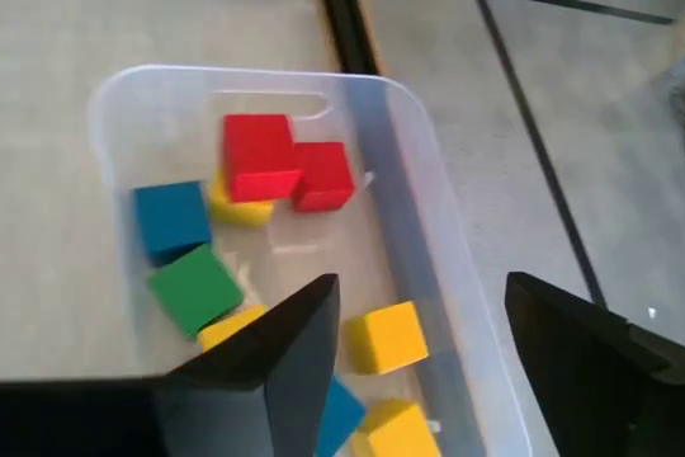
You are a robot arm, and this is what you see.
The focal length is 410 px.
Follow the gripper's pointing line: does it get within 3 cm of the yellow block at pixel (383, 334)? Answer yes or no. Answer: No.
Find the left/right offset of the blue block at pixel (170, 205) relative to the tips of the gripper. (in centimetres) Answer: left: 10.6
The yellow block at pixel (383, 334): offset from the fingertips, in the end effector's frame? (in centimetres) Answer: left: 1.0, then down: 6.5, then forward: 7.7
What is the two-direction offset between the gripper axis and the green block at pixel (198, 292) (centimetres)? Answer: left: 8.9, then down: 3.1
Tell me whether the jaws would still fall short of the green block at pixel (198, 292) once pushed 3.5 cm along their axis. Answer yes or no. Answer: Yes.
